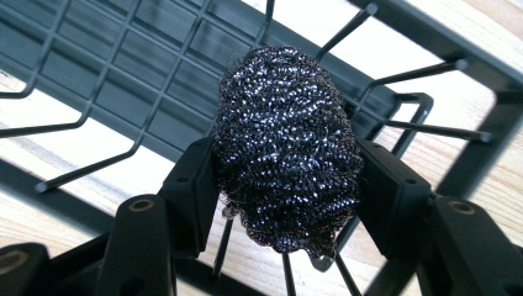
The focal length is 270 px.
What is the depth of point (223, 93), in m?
0.081
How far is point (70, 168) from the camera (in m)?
0.174
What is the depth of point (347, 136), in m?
0.073
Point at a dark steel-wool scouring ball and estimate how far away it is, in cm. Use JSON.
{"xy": [289, 163], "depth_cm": 6.7}
